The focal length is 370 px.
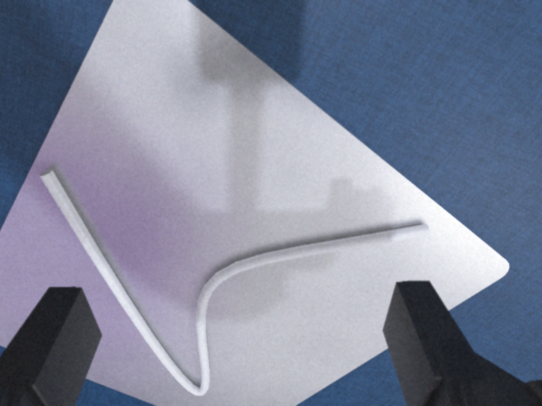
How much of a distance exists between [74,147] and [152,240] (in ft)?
0.221

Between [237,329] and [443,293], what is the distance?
0.140 m

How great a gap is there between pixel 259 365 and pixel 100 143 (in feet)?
0.667

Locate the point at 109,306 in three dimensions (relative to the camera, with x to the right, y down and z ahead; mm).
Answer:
(-110, 71, 251)

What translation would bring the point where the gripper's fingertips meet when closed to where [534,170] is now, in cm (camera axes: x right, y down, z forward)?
(14.5, -4.8, 8.9)

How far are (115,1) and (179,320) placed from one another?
19.8 centimetres

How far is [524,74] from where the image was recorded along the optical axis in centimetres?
17.0

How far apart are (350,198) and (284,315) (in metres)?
0.102

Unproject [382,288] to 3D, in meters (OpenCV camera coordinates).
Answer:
(0.072, 0.055, 0.243)

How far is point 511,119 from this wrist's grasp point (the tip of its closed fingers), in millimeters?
160

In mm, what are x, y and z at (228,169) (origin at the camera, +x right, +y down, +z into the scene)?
(-22, -17, 193)

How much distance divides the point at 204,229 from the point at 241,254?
2.8cm

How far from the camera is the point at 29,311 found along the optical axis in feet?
0.831

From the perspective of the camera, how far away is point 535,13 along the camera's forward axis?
0.157 m

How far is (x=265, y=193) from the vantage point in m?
0.202

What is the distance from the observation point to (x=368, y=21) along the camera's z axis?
15.7cm

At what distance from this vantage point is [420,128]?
184mm

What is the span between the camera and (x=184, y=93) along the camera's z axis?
0.171 m

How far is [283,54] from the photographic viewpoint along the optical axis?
6.44 inches

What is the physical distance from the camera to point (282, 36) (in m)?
0.160
